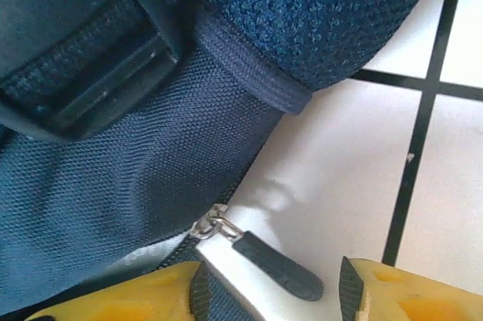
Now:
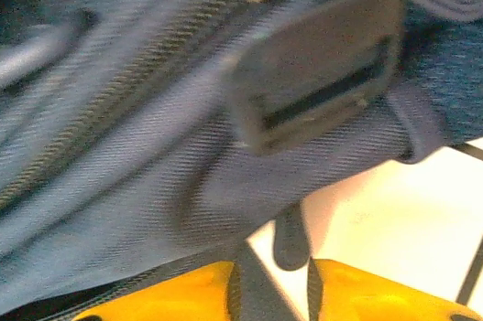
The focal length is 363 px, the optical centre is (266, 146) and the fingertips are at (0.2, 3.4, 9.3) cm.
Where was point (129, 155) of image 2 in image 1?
out of view
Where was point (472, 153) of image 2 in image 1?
[376, 79]
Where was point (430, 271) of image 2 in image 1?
[357, 216]
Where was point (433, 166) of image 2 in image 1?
[338, 103]
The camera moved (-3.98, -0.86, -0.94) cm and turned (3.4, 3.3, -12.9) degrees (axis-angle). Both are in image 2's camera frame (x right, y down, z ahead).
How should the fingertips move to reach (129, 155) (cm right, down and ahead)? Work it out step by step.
Match in image 1: out of view, so can't triangulate
Depth: about 7.7 cm
Right of the camera = (x - centre x) * depth / focal length = (129 - 266) * 7.7 / 363 = -2.9 cm
Down from the camera = (y - centre y) * depth / focal length = (155 - 146) * 7.7 / 363 = 0.2 cm
From the fingertips = (right, down, depth) - fingertips = (-2.9, 0.2, 7.7) - (0.2, 3.4, 9.3) = (-3.1, -3.2, -1.6) cm
If I closed now, would that point be between the fingertips? no
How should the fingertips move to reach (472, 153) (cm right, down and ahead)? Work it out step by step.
Match in image 1: (376, 79)
Lens distortion: small
Without the rotation = (376, 79) rotated by (-3.4, -3.3, 12.9) degrees = (362, 125)
Parallax in x = 362 - 472 = -110 px
Pixels from centre = 362 - 266 = 96 px
Depth = (focal length * move right - pixels from centre * move ahead) / parallax = (363 * (-3.98) - 96 * (-0.94)) / (-110) = (-1444.74 - (-90.24)) / (-110) = -1354.5 / (-110) = 12.3 cm
Right of the camera = (x - centre x) * depth / focal length = (472 - 266) * 12.3 / 363 = 7.0 cm
Down from the camera = (y - centre y) * depth / focal length = (153 - 146) * 12.3 / 363 = 0.2 cm
From the fingertips = (right, down, depth) - fingertips = (7.0, 0.2, 12.3) - (0.2, 3.4, 9.3) = (6.8, -3.2, 3.0) cm
If I closed now, would that point be between the fingertips? no
